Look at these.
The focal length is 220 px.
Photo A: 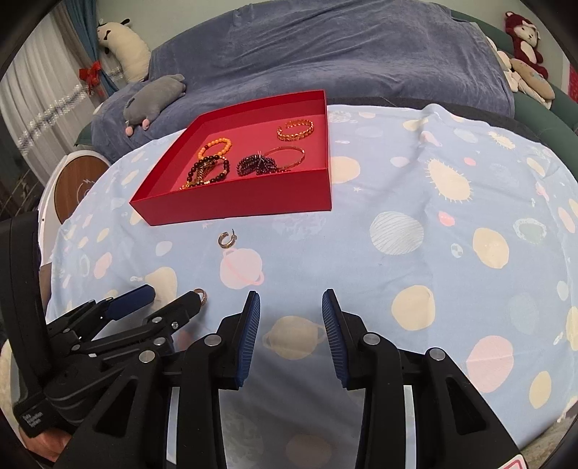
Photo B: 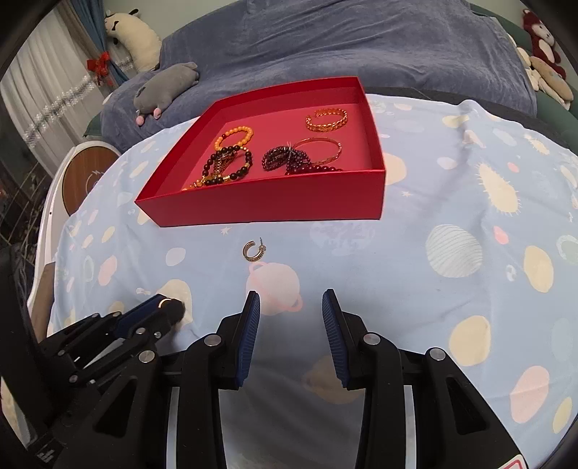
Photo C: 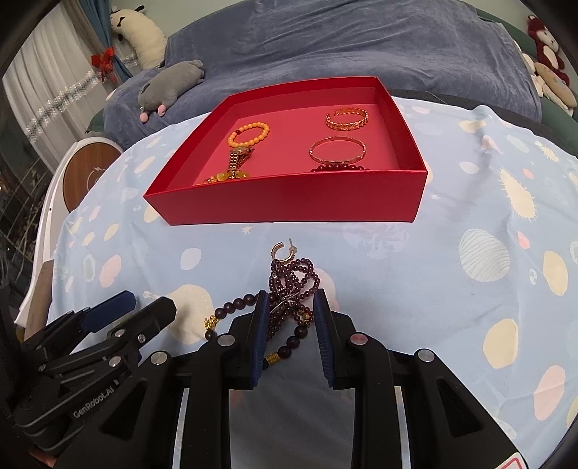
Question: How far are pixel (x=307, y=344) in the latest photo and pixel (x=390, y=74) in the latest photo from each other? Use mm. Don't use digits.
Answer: eight hundred seventy-seven millimetres

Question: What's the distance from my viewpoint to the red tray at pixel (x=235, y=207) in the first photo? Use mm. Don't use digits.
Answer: two hundred eighteen millimetres

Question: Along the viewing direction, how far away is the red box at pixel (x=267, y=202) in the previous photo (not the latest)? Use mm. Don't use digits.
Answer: one hundred seventy-one millimetres

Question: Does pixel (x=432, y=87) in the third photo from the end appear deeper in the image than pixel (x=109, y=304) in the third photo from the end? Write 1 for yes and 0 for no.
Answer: 1

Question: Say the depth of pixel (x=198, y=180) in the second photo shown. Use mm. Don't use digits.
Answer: two hundred fifty millimetres

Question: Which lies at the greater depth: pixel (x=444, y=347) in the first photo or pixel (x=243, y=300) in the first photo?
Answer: pixel (x=243, y=300) in the first photo

